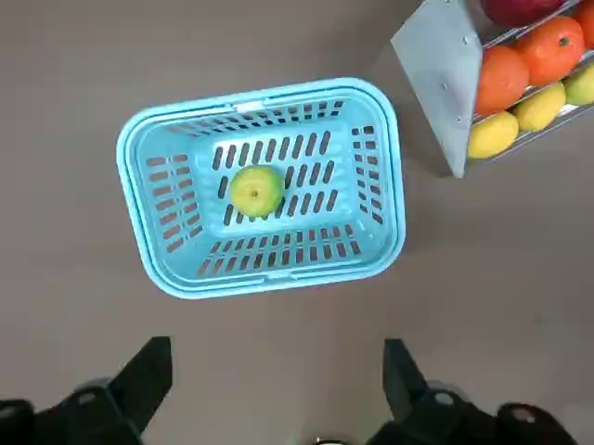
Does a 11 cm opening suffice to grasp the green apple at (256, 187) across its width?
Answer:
Yes
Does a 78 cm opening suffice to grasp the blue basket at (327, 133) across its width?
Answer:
Yes
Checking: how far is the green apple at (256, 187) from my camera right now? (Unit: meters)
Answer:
0.528 m
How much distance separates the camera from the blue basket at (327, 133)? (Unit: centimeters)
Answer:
57.3 cm
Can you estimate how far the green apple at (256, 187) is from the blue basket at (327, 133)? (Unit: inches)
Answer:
5.8 in
